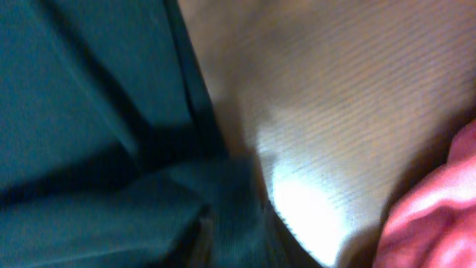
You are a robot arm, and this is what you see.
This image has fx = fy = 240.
The gripper's vertical error to the red cloth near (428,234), expressed in its own frame, is 4 centimetres down.
Moving straight along its axis, the tool tip reaches the level of the red cloth after 3 centimetres.
Laterally, the red cloth lies away from the gripper tips by 11 centimetres right.
